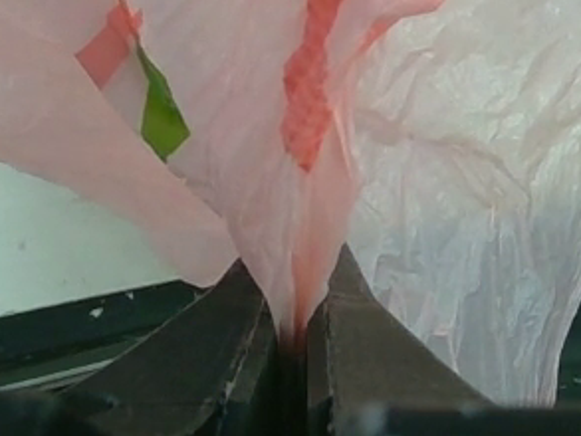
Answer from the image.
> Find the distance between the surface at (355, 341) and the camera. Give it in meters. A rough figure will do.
Depth: 0.09m.
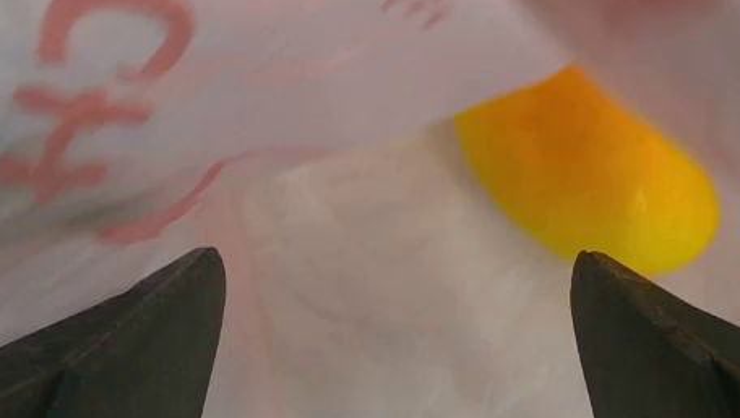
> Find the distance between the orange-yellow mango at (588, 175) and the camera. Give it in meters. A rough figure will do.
Depth: 0.18m.
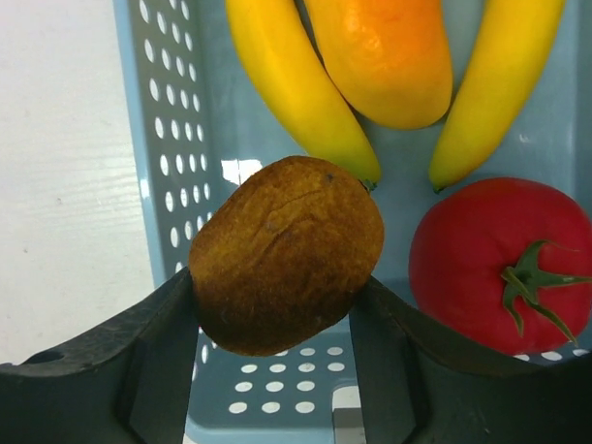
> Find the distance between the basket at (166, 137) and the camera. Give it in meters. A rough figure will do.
Depth: 0.17m.
